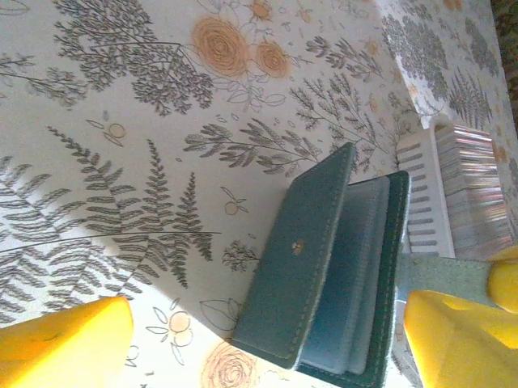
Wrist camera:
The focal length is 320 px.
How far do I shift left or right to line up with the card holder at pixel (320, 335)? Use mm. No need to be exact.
24mm right.

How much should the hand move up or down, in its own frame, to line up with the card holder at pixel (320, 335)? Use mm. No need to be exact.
42mm down.

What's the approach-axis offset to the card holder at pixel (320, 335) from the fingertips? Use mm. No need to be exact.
26mm.

